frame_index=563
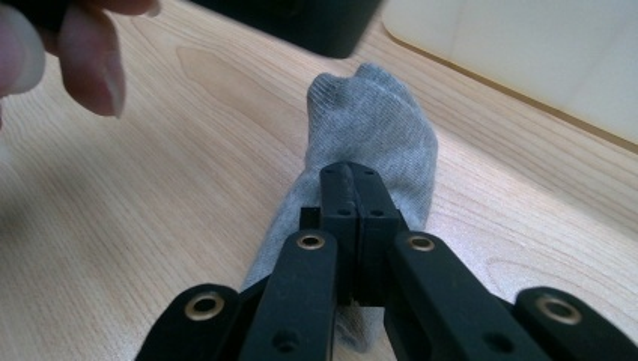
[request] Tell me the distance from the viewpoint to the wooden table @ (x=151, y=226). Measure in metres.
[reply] 0.133 metres
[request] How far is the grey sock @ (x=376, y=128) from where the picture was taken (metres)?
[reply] 0.090 metres
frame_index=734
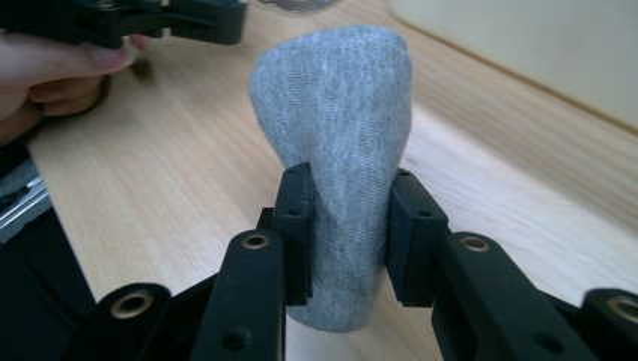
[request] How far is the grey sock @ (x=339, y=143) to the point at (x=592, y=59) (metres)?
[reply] 0.115 metres
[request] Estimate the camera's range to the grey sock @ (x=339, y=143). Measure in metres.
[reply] 0.085 metres
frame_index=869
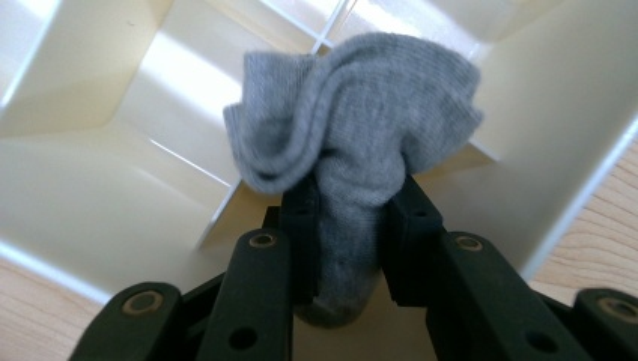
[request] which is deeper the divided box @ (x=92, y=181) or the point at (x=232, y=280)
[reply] the divided box @ (x=92, y=181)
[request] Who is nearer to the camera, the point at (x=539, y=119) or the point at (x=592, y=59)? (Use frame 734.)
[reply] the point at (x=592, y=59)
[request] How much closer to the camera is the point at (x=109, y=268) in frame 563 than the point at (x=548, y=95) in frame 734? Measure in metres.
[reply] 0.031 metres
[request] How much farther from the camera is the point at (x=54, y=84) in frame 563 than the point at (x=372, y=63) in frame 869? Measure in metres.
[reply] 0.111 metres
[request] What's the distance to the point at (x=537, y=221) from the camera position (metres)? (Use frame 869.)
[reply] 0.066 metres
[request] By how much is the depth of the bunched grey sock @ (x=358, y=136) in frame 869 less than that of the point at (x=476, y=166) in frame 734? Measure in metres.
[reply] 0.067 metres
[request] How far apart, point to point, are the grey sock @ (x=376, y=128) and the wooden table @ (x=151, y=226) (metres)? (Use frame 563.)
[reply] 0.100 metres
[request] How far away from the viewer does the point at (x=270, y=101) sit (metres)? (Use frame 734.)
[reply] 0.094 metres
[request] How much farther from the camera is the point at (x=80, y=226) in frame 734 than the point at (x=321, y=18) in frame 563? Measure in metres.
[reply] 0.114 metres
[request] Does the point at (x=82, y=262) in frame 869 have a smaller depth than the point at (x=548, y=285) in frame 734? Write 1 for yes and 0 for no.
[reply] 1
